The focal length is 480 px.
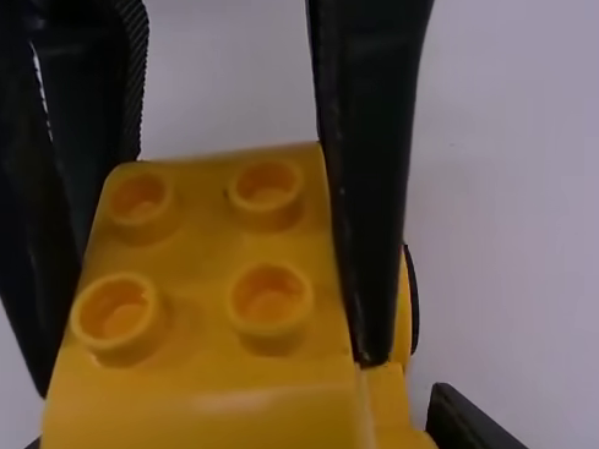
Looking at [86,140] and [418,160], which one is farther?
[418,160]

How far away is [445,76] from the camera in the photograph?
17.9 centimetres

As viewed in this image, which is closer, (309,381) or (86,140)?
(309,381)

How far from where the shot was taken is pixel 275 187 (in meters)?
0.067

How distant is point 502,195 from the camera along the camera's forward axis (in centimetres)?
14.2

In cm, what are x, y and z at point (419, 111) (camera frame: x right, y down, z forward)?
(4.1, -3.8, 16.7)

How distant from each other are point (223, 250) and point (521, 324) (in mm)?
85

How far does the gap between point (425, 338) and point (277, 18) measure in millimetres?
154

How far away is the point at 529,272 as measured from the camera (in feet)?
0.411

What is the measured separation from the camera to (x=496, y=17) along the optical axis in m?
0.202

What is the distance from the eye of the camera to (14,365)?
4.50 inches

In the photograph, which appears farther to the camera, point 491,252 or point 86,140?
point 491,252

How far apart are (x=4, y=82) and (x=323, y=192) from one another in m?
0.040

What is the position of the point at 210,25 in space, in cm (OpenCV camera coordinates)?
(-3.9, -8.6, 20.8)

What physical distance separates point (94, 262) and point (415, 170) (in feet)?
0.361

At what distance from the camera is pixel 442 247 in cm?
13.0

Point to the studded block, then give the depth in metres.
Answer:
(203, 259), 0.061 metres

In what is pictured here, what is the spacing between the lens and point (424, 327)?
0.381 ft
